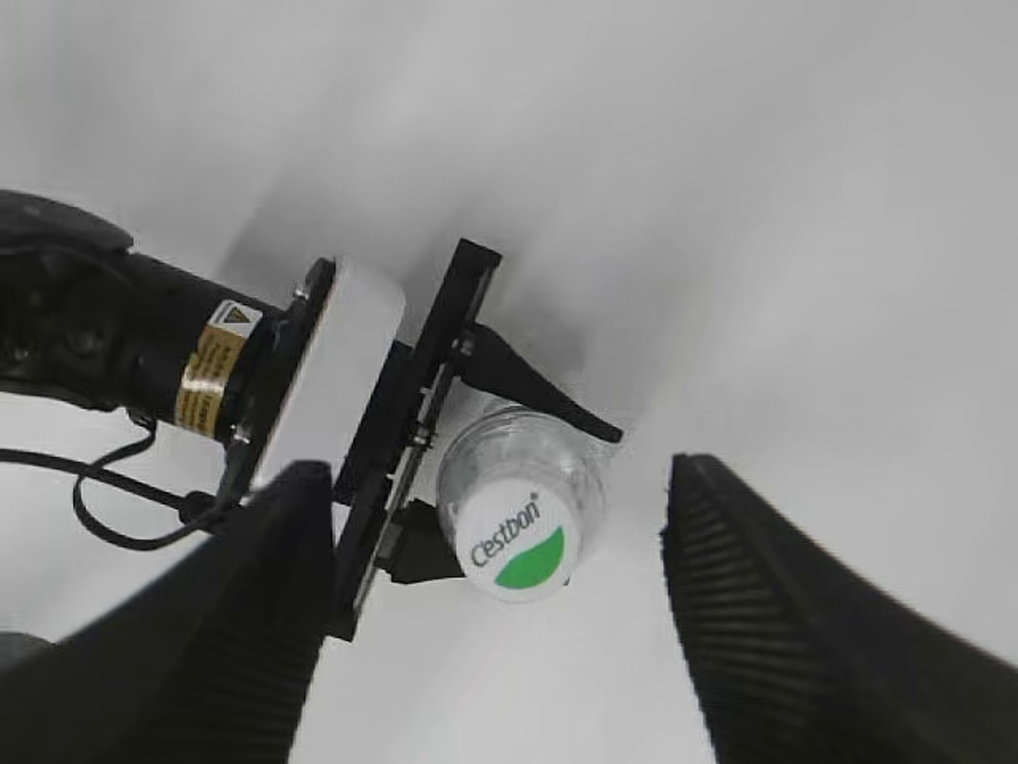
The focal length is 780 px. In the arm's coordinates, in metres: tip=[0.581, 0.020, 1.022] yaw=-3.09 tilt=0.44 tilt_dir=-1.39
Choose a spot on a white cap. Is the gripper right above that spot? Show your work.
White cap: at (517, 526)
Going straight down, the gripper lands at: (522, 428)
Error right in the picture ~ 0.000 m
Error up in the picture ~ -0.020 m
Picture right, in the arm's axes = (cos(yaw), sin(yaw)) = (cos(-3.09), sin(-3.09)) = (-0.999, -0.052)
Picture up, in the arm's axes = (-sin(yaw), cos(yaw)) = (0.052, -0.999)
Move = error right * picture right + error up * picture up = 0.000 * (-0.999, -0.052) + (-0.020) * (0.052, -0.999) = (-0.001, 0.020) m
New position = tip + move = (0.581, 0.020) + (-0.001, 0.020) = (0.580, 0.040) m
Length of the move = sqrt((-0.001)**2 + 0.020**2) = 0.02002 m
Lined up (within 0.02 m)? 0.02002 >= 0.02, so no
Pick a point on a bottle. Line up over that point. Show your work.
Bottle: at (520, 494)
Going straight down, the gripper lands at: (522, 428)
Error right in the picture ~ 0.000 m
Error up in the picture ~ -0.012 m
Picture right, in the arm's axes = (cos(yaw), sin(yaw)) = (cos(-3.09), sin(-3.09)) = (-0.999, -0.052)
Picture up, in the arm's axes = (-sin(yaw), cos(yaw)) = (0.052, -0.999)
Move = error right * picture right + error up * picture up = 0.000 * (-0.999, -0.052) + (-0.012) * (0.052, -0.999) = (-0.001, 0.012) m
New position = tip + move = (0.581, 0.020) + (-0.001, 0.012) = (0.580, 0.032) m
Length of the move = sqrt((-0.001)**2 + 0.012**2) = 0.012 m
Lined up to begin with (within 0.02 m)? 0.012 < 0.02, so yes
